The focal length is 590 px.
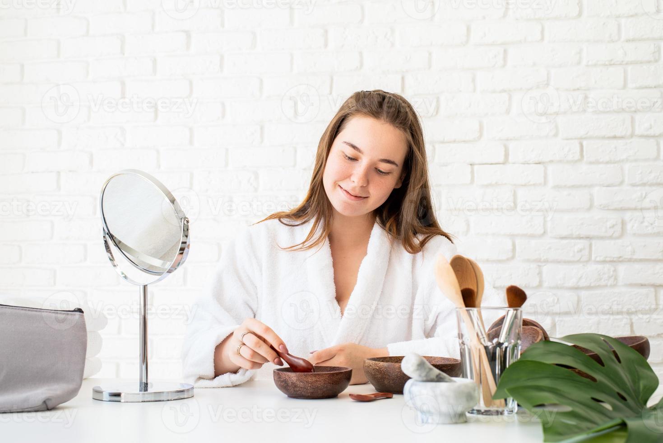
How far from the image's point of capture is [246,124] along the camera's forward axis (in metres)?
2.11

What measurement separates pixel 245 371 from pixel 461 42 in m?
1.41

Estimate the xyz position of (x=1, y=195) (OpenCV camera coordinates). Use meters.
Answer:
(-1.24, -0.10, 2.23)

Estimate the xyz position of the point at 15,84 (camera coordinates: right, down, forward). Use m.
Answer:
(-1.20, -0.52, 2.24)

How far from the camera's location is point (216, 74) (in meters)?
2.14

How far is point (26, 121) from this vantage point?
88.0 inches

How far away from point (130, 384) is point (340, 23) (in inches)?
58.9

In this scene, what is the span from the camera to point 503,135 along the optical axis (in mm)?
1990

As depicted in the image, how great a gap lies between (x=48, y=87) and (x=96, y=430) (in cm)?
187

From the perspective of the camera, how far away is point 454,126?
6.59 feet

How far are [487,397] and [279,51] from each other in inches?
63.9

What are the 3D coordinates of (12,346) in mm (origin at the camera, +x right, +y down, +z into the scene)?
(-443, 174, 821)

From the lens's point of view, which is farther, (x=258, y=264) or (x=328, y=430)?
(x=258, y=264)

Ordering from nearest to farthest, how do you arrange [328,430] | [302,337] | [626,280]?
[328,430]
[302,337]
[626,280]

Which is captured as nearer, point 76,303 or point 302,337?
point 76,303

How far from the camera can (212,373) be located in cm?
113

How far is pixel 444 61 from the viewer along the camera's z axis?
2035 millimetres

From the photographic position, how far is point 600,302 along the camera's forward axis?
6.29 ft

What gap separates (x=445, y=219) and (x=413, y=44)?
62 cm

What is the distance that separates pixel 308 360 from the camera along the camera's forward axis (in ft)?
3.37

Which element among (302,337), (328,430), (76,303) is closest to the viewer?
(328,430)

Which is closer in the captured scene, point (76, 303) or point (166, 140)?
point (76, 303)

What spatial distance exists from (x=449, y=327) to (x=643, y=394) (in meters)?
0.66
